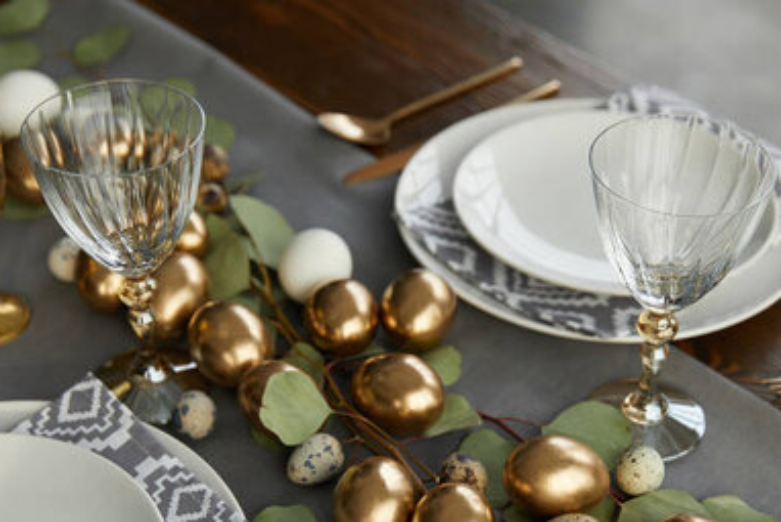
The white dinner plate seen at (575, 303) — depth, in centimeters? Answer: 102.7 centimeters.
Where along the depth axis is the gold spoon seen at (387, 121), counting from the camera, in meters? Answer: 1.189 meters.
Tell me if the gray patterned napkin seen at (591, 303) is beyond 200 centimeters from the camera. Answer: No.
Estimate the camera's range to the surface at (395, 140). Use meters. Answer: 1.188 meters.
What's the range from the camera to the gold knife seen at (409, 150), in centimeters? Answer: 116.1 centimeters.
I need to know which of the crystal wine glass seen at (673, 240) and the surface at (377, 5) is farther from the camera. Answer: The surface at (377, 5).
